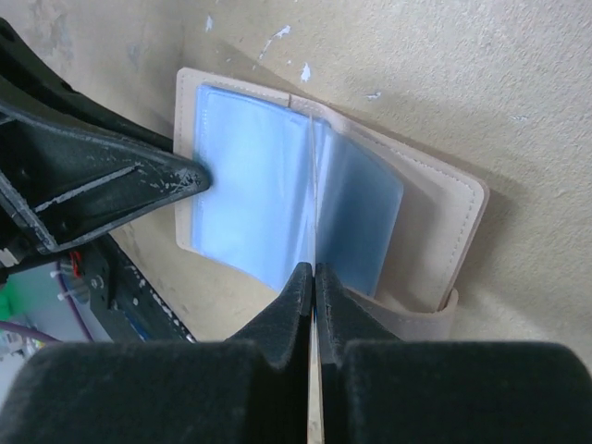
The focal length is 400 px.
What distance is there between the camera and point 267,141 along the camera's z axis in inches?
7.33

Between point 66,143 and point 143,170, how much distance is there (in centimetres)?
3.4

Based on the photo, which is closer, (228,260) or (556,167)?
(556,167)

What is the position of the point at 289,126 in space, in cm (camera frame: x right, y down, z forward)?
(-0.2, -4.1, 17.6)

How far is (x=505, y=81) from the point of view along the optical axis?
124 millimetres

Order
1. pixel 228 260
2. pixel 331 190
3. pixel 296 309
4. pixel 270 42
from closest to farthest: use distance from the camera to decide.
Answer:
pixel 296 309
pixel 331 190
pixel 270 42
pixel 228 260

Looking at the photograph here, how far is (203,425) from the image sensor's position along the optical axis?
30mm

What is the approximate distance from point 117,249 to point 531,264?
345 millimetres

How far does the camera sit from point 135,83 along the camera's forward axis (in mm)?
277

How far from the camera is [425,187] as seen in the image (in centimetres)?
14.5

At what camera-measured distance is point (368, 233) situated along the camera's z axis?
15.9 centimetres

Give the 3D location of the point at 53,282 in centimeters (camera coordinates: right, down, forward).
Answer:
(-31.4, 7.9, 53.4)

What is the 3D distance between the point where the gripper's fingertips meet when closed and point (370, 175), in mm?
42

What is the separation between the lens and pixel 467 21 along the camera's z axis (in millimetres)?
127

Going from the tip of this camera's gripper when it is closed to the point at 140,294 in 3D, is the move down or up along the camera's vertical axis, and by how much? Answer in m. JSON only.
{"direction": "down", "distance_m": 0.048}

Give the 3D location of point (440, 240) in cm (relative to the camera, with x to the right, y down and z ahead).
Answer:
(5.4, 0.7, 14.6)

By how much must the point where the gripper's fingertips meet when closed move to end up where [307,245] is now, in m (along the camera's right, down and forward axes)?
(-0.001, -0.007, 0.035)

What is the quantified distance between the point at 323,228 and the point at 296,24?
8.9cm

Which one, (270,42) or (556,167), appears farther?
(270,42)

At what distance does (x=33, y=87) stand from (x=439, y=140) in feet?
0.61

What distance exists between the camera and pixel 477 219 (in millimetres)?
136

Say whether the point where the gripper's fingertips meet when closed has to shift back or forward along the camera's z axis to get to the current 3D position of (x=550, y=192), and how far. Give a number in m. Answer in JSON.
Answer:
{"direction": "back", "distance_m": 0.027}

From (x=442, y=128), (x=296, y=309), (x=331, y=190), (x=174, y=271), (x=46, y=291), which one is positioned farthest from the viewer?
(x=46, y=291)

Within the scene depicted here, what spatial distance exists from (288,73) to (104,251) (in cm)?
28.3

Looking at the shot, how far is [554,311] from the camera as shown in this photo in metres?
0.13

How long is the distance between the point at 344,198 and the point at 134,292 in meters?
0.28

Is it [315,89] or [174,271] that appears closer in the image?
[315,89]
